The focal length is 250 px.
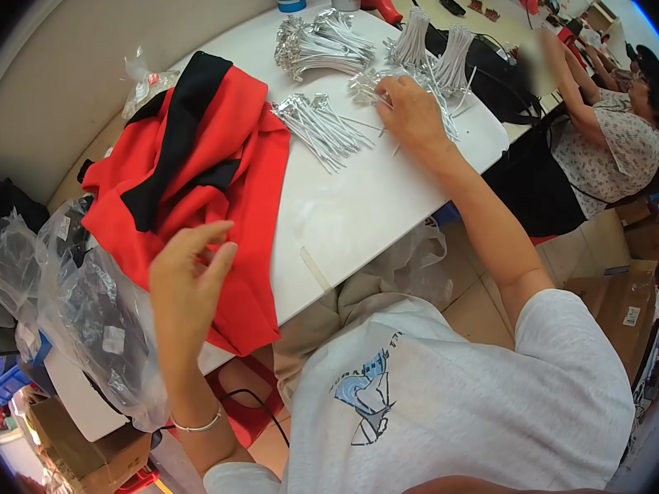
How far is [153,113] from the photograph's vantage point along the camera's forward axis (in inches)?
11.95

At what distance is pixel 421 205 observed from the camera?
0.32m

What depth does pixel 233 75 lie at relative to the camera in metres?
0.26

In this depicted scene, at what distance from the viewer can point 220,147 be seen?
10.68 inches

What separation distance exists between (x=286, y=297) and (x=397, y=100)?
27.7cm

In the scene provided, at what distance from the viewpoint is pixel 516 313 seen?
9.43 inches

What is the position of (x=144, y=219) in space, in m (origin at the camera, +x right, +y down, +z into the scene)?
(-0.217, -0.033, 0.239)

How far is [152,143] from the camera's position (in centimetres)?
28.8

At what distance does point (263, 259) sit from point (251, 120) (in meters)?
0.18

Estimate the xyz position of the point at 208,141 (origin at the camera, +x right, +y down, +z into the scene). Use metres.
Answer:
(-0.148, -0.129, 0.264)

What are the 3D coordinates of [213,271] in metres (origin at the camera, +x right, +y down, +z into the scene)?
(-0.103, 0.021, 0.209)

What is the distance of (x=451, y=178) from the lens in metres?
0.27

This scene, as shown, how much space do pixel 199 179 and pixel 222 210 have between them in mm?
50

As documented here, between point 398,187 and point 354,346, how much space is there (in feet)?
0.86

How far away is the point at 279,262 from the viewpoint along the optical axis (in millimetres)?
315

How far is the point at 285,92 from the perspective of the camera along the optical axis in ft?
1.12
